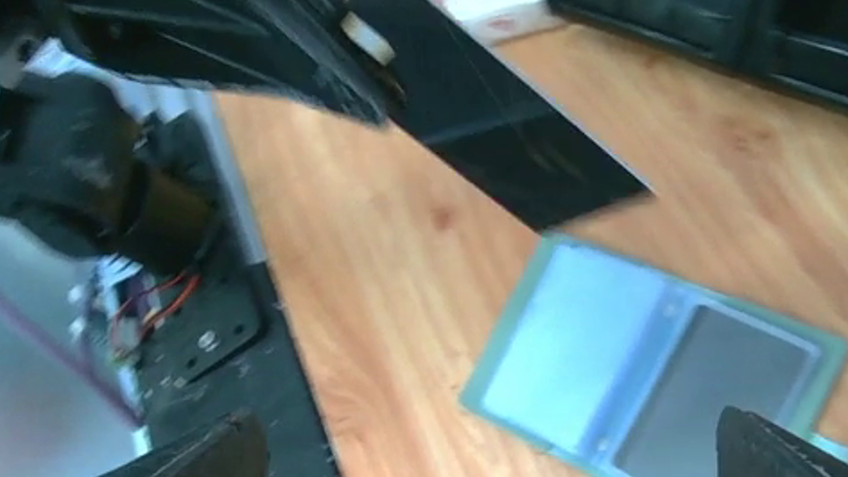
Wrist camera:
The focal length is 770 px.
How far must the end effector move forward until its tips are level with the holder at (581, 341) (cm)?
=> 15.8cm
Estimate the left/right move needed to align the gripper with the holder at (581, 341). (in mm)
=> right 50mm
